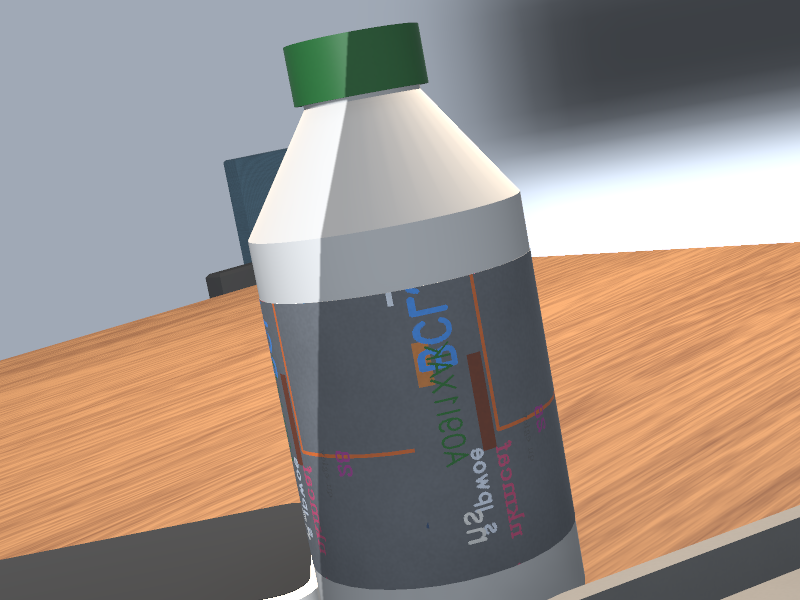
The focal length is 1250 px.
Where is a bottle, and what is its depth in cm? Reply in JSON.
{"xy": [409, 341], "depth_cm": 25.2}
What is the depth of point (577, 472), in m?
0.365
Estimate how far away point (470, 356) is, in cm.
25.5
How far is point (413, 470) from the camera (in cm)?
25.6
